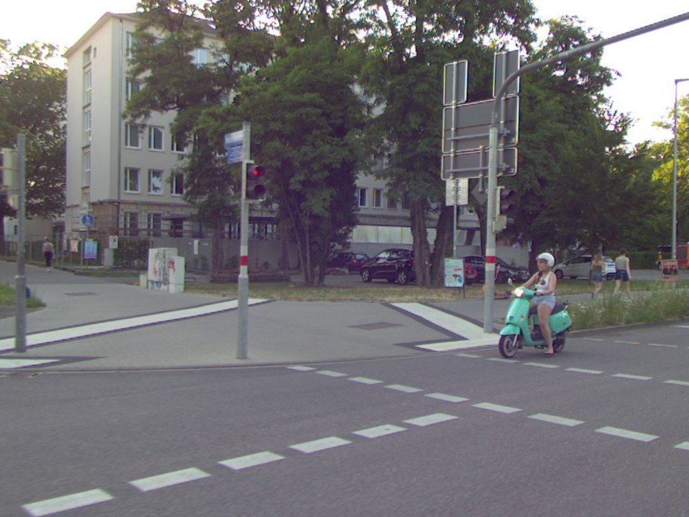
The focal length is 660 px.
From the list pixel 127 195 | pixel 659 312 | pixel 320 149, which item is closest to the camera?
pixel 659 312

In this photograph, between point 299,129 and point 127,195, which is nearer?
point 299,129

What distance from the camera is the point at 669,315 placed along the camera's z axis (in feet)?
55.3

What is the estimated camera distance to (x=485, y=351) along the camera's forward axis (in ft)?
36.6

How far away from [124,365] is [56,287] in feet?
49.5

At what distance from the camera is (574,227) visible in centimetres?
3037

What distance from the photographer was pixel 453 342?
40.1 ft

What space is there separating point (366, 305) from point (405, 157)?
931 cm

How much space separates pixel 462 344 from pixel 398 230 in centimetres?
3959

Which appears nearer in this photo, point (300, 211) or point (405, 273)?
point (300, 211)

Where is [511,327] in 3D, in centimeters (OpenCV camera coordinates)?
(271, 108, 1085)

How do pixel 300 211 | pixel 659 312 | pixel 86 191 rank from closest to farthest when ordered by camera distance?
pixel 659 312
pixel 300 211
pixel 86 191

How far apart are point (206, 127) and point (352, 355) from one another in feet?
52.8

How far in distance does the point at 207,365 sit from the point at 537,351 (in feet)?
18.3

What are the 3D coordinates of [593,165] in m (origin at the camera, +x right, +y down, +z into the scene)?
(11.50, -4.17, 31.10)

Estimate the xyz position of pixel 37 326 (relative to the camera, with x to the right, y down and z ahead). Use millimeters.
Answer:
(-6225, 1324, 13177)

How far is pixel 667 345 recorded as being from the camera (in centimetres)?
1193

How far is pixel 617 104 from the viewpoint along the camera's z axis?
1221 inches

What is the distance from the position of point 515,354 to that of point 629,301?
7183 mm

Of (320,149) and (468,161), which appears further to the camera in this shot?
(320,149)

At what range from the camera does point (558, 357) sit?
34.1 feet

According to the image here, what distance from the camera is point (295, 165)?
952 inches

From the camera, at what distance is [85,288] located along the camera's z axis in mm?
22113
